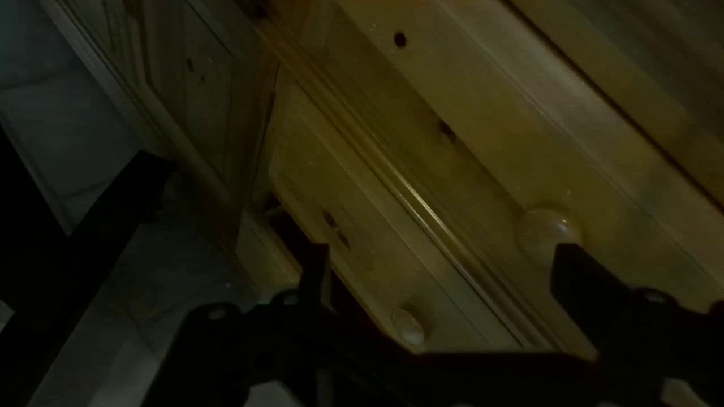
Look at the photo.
Please tell me the depth of the spot at pixel (x=650, y=293) as seen from the camera. (in centimeters) Digits only.
11.8
Compared with the spot at pixel (x=362, y=220), is the spot at pixel (x=580, y=234) farther from the camera? Reply YES or NO.
NO.
what depth is the spot at pixel (x=542, y=44) at
(in centimeters) Digits only.
23.5
How far does the spot at pixel (x=98, y=306) lie from the point of view of this shot, in centimeters? Digits only.
77.1
